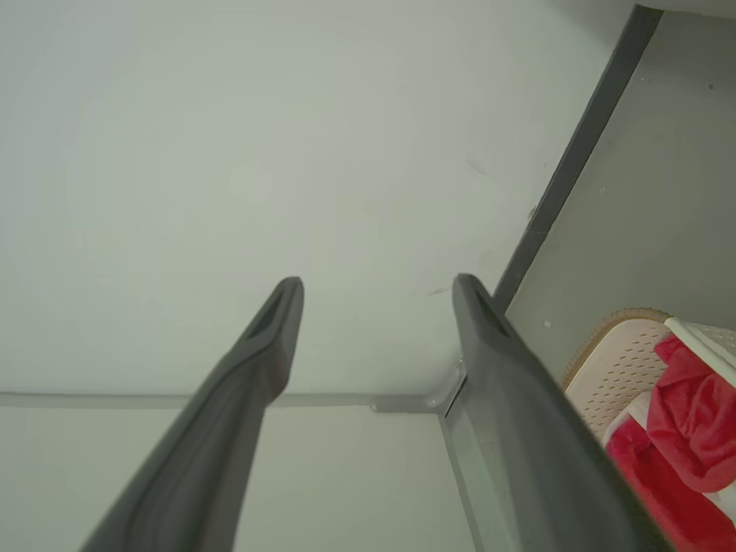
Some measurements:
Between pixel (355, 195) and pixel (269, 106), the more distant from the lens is pixel (355, 195).
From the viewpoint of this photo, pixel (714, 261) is 16.9 inches away.
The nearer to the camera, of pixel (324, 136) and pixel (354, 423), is pixel (324, 136).
